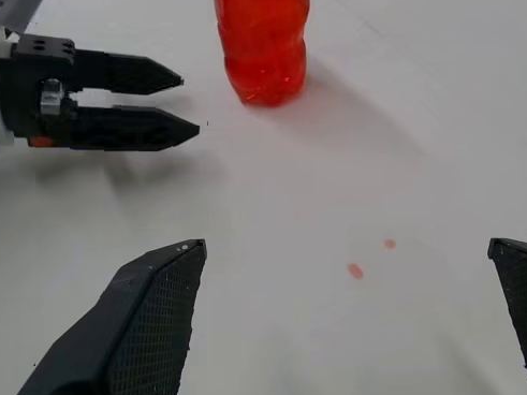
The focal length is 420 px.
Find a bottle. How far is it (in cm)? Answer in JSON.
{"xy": [260, 30], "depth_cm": 29.0}
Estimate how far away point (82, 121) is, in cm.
25.4
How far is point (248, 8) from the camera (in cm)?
27.8
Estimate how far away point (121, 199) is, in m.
0.283
